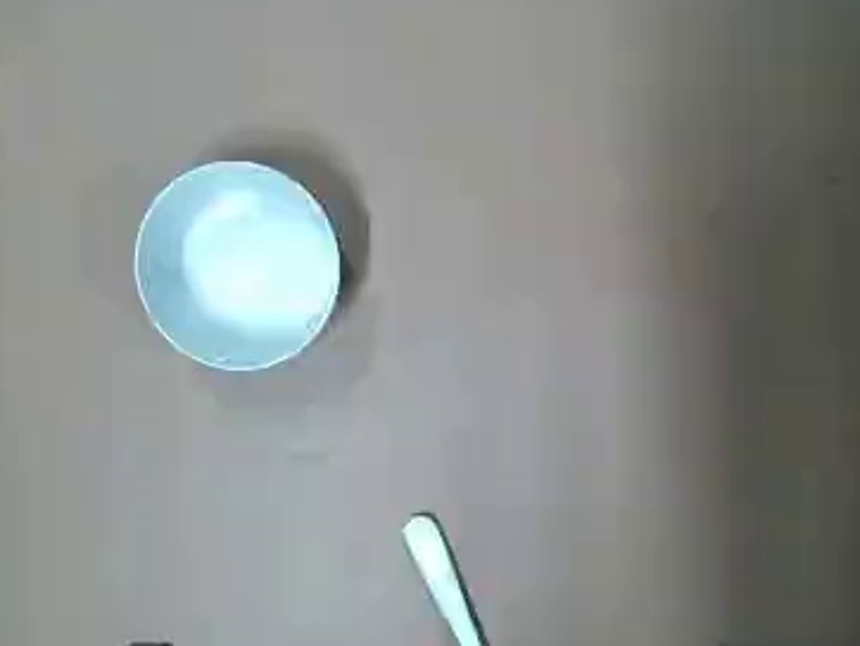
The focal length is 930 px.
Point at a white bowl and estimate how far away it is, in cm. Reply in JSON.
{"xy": [236, 267], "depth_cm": 56.5}
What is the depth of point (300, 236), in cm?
56.0
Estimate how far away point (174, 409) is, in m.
0.584
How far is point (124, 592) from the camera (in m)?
0.600
